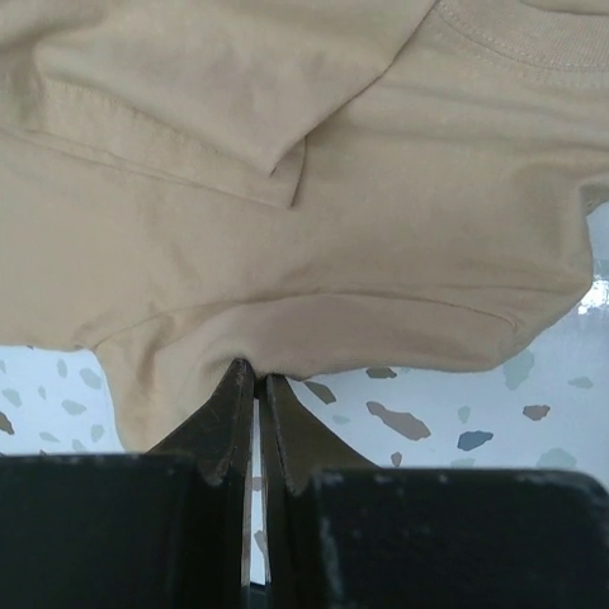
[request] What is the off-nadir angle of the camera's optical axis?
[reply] 22 degrees
